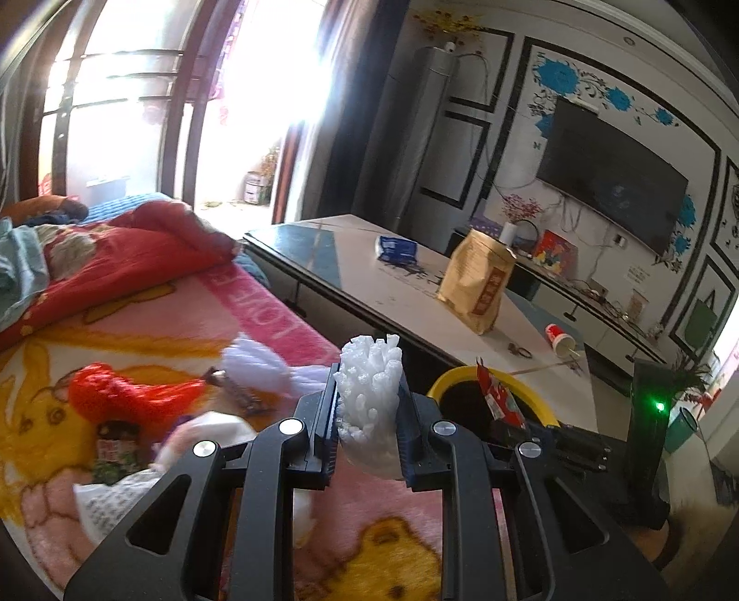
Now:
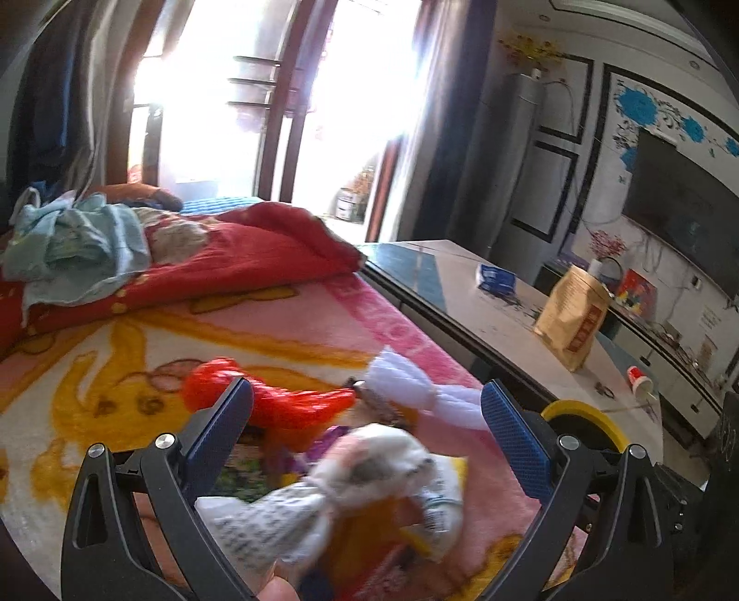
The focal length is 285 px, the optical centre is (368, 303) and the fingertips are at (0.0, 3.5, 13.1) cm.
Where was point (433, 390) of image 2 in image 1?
[286, 373]
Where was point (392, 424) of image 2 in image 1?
[246, 410]
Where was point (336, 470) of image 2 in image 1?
[171, 456]
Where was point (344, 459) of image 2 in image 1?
[177, 446]
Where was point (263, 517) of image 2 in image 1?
[115, 498]
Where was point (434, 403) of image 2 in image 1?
[289, 385]
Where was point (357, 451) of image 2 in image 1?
[187, 438]
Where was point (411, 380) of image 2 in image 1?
[261, 365]
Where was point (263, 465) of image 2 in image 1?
[136, 457]
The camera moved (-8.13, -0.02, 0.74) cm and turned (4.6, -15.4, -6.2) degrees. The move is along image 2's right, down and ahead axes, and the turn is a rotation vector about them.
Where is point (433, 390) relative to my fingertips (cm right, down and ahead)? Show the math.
Same point in image 1: (286, 373)
Lens distortion: too large to triangulate
Depth by eye ≈ 27.1 cm
Right of the camera ≈ 6.5 cm
Down from the camera ≈ 8.7 cm
From the fingertips = (right, down, depth) - fingertips = (6.5, 8.7, 27.1) - (0.0, 3.5, 13.1) = (6.5, 5.2, 14.0) cm
Is that point where the fingertips would close? no
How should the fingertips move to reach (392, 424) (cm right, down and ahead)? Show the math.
Same point in image 1: (246, 410)
Lens distortion: too large to triangulate
Depth by eye ≈ 25.0 cm
Right of the camera ≈ 2.3 cm
Down from the camera ≈ 11.3 cm
From the fingertips = (right, down, depth) - fingertips = (2.3, 11.3, 25.0) - (0.0, 3.5, 13.1) = (2.3, 7.8, 11.9) cm
Is that point where the fingertips would close? no
